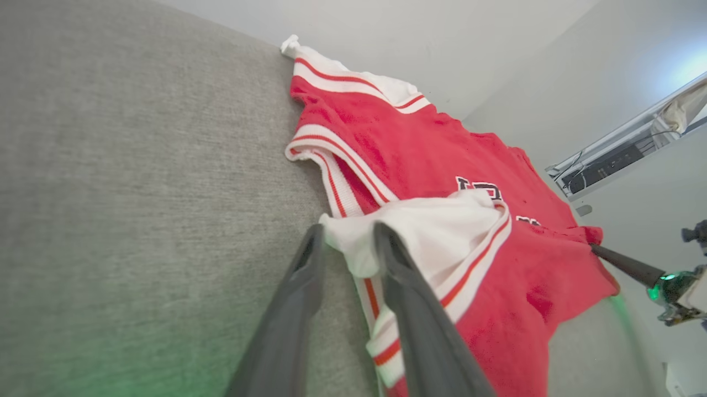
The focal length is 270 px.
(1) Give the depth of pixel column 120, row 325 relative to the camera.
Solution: 3.3 inches
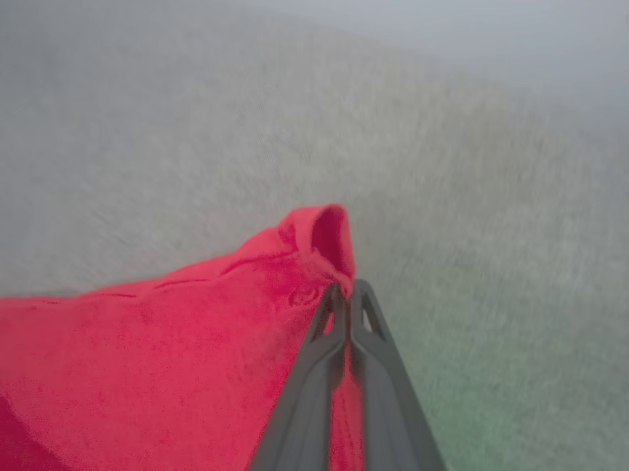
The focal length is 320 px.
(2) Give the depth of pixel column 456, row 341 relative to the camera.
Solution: 5.3 inches
